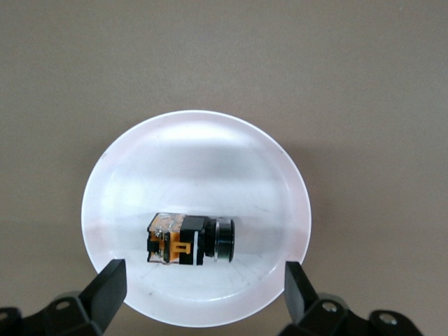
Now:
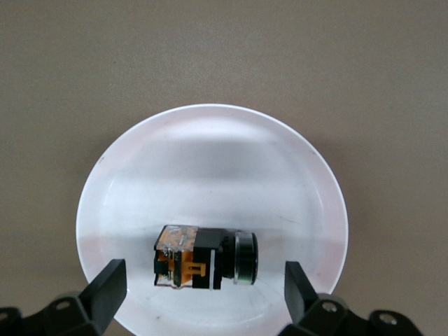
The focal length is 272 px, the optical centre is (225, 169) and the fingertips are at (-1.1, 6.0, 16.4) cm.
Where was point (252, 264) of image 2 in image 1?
[229, 245]
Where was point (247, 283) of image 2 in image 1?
[225, 260]
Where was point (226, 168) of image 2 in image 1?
[210, 165]
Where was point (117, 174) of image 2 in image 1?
[116, 169]
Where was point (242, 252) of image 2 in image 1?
[221, 234]
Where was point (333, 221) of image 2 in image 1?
[299, 211]
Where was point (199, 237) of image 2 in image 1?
[185, 222]
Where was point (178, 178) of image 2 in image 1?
[169, 173]
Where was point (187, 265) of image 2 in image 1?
[175, 244]
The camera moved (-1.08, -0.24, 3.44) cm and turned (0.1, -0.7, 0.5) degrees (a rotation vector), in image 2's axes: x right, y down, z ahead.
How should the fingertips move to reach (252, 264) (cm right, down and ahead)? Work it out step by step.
Same point in image 1: (229, 245)
Lens distortion: small
Corrected for the turn = (229, 245) rotated by (-0.1, 0.7, -0.5) degrees = (233, 245)
Disparity in x = 233 − 252 = -19 px
Pixels from centre = 233 − 225 = 8 px
Depth = (focal length × move right − pixels from centre × move ahead) ÷ disparity = (272 × (-1.08) − 8 × 3.44) ÷ (-19) = (-293.76 − 27.52) ÷ (-19) = -321.28 ÷ (-19) = 16.9 cm
Right of the camera = (x − centre x) × depth ÷ focal length = (252 − 225) × 16.9 ÷ 272 = 1.7 cm
Down from the camera = (y − centre y) × depth ÷ focal length = (264 − 169) × 16.9 ÷ 272 = 5.9 cm
From the fingertips = (right, down, depth) − fingertips = (1.7, 5.9, 16.9) − (-1.1, 6.0, 16.4) = (2.8, -0.1, 0.5) cm
Would the fingertips close on that exact spot? maybe
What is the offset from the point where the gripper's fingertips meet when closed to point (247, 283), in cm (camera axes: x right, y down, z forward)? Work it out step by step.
Same point in image 1: (225, 260)
Lens distortion: small
Corrected for the turn = (225, 260) rotated by (-0.1, 0.7, -0.5) degrees = (229, 261)
Disparity in y = 261 − 283 = -22 px
Pixels from centre = 261 − 169 = 92 px
Depth = (focal length × move down − pixels from centre × move ahead) ÷ disparity = (272 × (-0.24) − 92 × 3.44) ÷ (-22) = (-65.28 − 316.48) ÷ (-22) = -381.76 ÷ (-22) = 17.4 cm
Right of the camera = (x − centre x) × depth ÷ focal length = (247 − 225) × 17.4 ÷ 272 = 1.4 cm
Down from the camera = (y − centre y) × depth ÷ focal length = (283 − 169) × 17.4 ÷ 272 = 7.3 cm
From the fingertips = (right, down, depth) − fingertips = (1.4, 7.3, 17.4) − (-1.1, 6.0, 16.4) = (2.5, 1.3, 1.0) cm
Would the fingertips close on that exact spot? maybe
